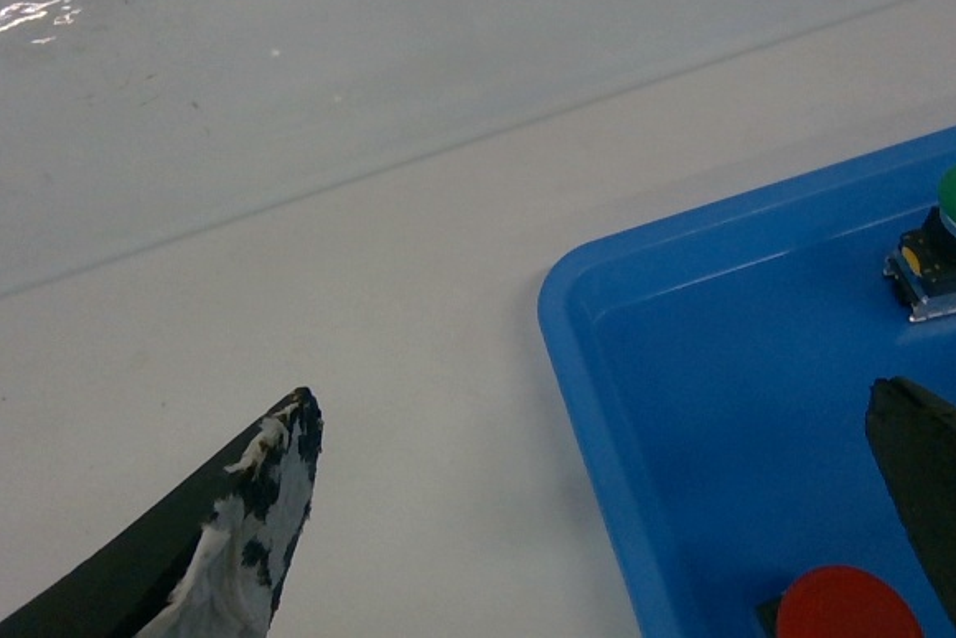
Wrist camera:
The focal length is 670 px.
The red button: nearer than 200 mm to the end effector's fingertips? yes
